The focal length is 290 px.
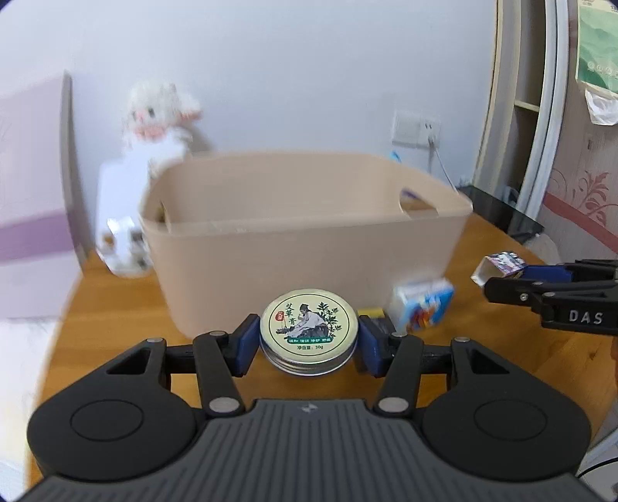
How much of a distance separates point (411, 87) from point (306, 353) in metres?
0.763

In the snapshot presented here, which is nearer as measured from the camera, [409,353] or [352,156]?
[409,353]

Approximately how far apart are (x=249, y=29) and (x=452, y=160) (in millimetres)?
707

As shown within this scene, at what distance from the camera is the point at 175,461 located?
0.129ft

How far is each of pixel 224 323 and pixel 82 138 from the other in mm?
577

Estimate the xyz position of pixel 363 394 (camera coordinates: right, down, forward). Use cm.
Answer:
(4.0, 11.0, 20.3)

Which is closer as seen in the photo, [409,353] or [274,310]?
[409,353]

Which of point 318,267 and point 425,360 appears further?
point 318,267

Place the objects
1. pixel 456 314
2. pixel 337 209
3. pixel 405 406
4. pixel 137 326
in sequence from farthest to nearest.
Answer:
pixel 337 209 > pixel 456 314 > pixel 137 326 > pixel 405 406

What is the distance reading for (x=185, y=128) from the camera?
53.1 centimetres

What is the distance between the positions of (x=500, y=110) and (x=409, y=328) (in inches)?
37.06

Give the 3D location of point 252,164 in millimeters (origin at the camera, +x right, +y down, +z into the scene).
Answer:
(-73, -109, 339)

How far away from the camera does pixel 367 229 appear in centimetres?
19.0

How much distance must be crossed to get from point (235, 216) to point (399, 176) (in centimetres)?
22.1

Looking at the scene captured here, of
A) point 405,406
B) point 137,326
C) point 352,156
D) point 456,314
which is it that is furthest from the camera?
point 352,156

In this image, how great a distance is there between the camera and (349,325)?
0.136m

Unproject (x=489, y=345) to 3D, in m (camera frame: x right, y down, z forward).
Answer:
(0.185, 0.096, 0.247)

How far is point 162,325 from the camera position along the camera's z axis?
243 millimetres

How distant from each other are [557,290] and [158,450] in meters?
0.193

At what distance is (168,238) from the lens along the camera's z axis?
0.157 m

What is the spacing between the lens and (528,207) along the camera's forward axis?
0.708 metres

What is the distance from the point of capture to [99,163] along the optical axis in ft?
1.599

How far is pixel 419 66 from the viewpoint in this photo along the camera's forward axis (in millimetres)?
616
